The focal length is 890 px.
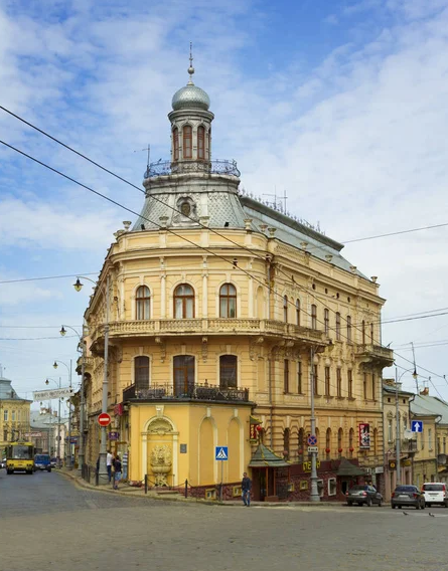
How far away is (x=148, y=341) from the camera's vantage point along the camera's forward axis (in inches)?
1811

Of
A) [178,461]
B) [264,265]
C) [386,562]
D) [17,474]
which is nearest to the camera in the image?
[386,562]

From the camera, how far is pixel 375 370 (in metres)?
67.1

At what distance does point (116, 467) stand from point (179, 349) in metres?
8.22

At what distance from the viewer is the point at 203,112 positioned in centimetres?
5163

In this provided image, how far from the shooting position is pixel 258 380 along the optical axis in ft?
153

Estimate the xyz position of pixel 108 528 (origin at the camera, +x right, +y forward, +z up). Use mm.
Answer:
(-2946, 22603, -6186)

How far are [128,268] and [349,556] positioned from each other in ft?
102

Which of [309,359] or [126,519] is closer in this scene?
[126,519]

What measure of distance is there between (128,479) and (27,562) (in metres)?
25.6

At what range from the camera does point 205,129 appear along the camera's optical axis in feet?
169

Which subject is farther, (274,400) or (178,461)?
(274,400)

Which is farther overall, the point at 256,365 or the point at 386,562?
the point at 256,365

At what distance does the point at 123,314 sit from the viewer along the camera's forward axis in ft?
154

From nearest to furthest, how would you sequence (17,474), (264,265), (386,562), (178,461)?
1. (386,562)
2. (178,461)
3. (264,265)
4. (17,474)

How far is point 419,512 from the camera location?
3841cm

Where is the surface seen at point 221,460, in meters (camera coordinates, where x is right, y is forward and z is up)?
(-0.09, 41.36, -8.18)

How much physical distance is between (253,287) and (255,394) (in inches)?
221

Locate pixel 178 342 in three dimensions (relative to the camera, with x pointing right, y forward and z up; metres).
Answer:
(-2.33, 45.75, -2.93)

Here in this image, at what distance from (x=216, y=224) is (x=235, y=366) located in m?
7.84

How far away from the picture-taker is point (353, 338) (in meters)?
62.5

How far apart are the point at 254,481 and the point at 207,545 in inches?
1062

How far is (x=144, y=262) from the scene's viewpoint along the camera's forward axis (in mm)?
46365
